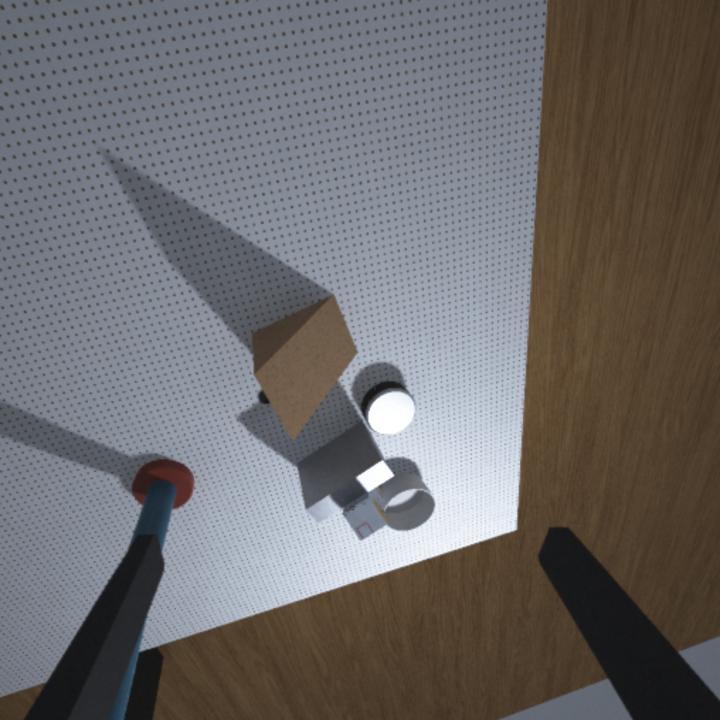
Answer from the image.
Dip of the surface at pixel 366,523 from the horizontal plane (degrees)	28
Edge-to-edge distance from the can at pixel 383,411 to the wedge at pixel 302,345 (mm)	64
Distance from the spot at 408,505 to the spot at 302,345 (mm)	434
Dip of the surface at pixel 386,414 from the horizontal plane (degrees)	0
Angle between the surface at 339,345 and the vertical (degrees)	41
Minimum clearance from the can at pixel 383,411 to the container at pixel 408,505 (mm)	114
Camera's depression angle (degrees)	63
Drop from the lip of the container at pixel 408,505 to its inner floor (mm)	43
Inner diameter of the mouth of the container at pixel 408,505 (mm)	97
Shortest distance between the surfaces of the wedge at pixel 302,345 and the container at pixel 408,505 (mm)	259
